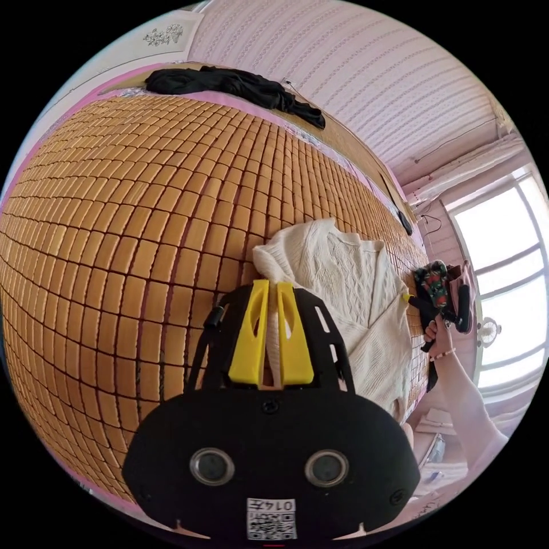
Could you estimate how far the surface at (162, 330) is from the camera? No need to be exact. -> 13 centimeters.
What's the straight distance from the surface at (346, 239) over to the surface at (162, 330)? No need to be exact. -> 34 centimeters.
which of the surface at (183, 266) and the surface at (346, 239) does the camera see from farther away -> The surface at (346, 239).
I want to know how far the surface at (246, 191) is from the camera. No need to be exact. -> 23 centimeters.
